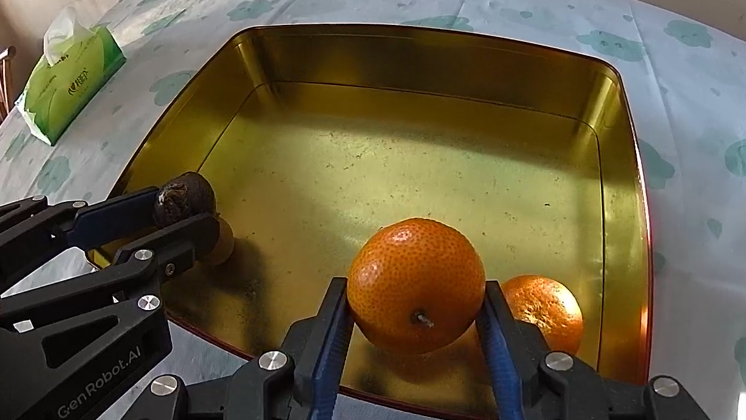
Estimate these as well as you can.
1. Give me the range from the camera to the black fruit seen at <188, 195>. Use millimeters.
approximately 148 mm
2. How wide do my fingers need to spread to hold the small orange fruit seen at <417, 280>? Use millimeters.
approximately 39 mm
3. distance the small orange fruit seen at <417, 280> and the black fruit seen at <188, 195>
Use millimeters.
approximately 117 mm
